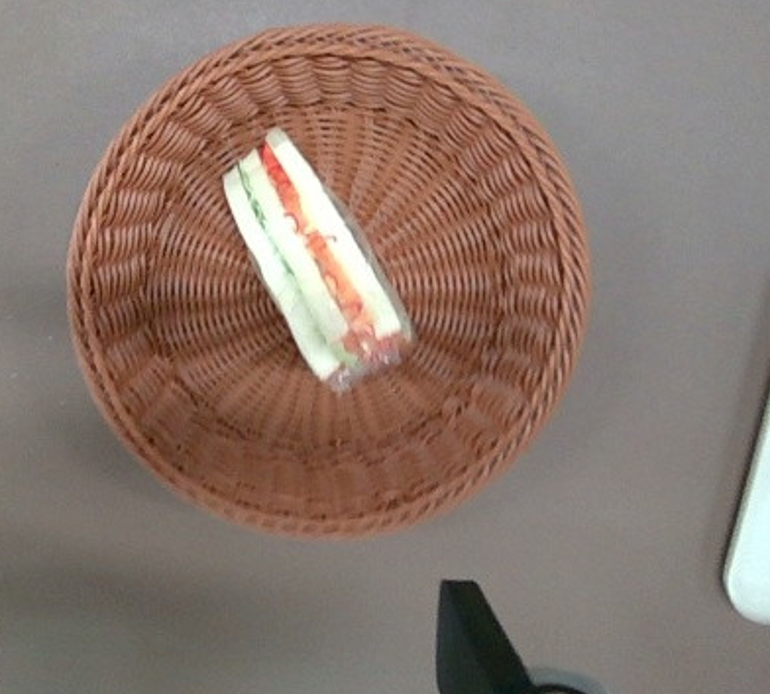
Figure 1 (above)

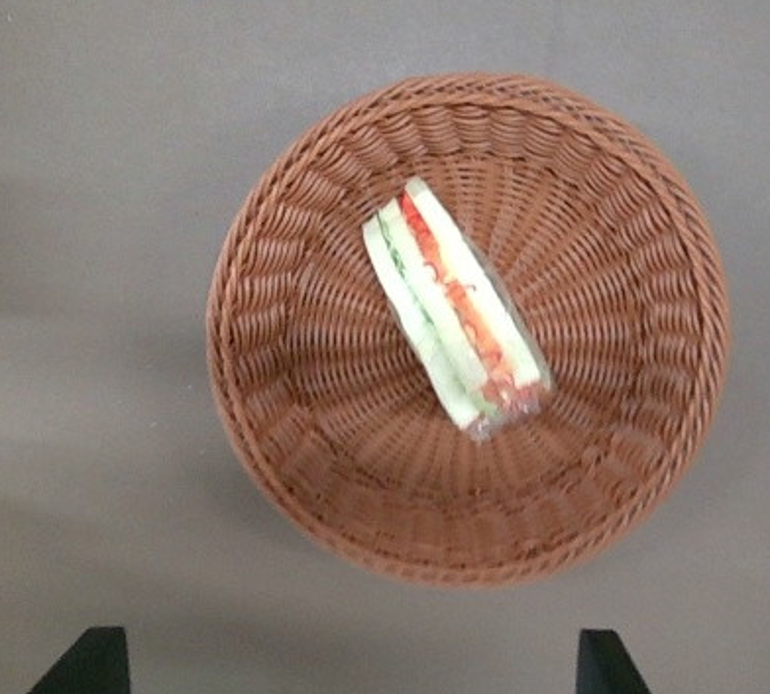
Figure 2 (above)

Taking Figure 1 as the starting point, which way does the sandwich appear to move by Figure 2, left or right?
Right.
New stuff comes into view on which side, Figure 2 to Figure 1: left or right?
Right.
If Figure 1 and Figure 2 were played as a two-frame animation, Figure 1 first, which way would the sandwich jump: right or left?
Right.
